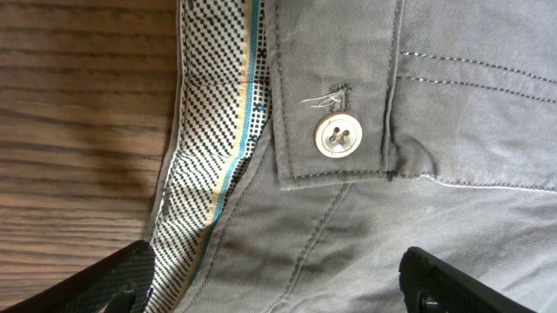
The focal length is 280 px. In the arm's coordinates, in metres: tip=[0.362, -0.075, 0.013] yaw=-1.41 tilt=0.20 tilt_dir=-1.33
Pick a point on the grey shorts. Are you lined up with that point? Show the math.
Grey shorts: pixel (452, 130)
Going straight down, the gripper lands at: (267, 220)
Gap right in the image ≈ 0.073 m
Gap up in the image ≈ 0.035 m
Image right, in the arm's axes = (cos(yaw), sin(yaw)) = (cos(-1.41), sin(-1.41)) = (0.160, -0.987)
Image up, in the arm's axes = (-sin(yaw), cos(yaw)) = (0.987, 0.160)
Move = gap right · image right + gap up · image up = 0.073 · (0.160, -0.987) + 0.035 · (0.987, 0.160) = (0.046, -0.066) m
New position = tip + move = (0.362, -0.075) + (0.046, -0.066) = (0.408, -0.141) m
Distance to move = √(0.046² + (-0.066)²) = 0.080 m
Lined up (within 0.02 m)? 0.080 ≥ 0.02, so no
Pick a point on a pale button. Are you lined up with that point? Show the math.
Pale button: pixel (338, 137)
Going straight down, the gripper lands at: (267, 220)
Gap right in the image ≈ 0.027 m
Gap up in the image ≈ 0.034 m
Image right, in the arm's axes = (cos(yaw), sin(yaw)) = (cos(-1.41), sin(-1.41)) = (0.160, -0.987)
Image up, in the arm's axes = (-sin(yaw), cos(yaw)) = (0.987, 0.160)
Move = gap right · image right + gap up · image up = 0.027 · (0.160, -0.987) + 0.034 · (0.987, 0.160) = (0.038, -0.021) m
New position = tip + move = (0.362, -0.075) + (0.038, -0.021) = (0.400, -0.096) m
Distance to move = √(0.038² + (-0.021)²) = 0.043 m
Lined up (within 0.02 m)? 0.043 ≥ 0.02, so no
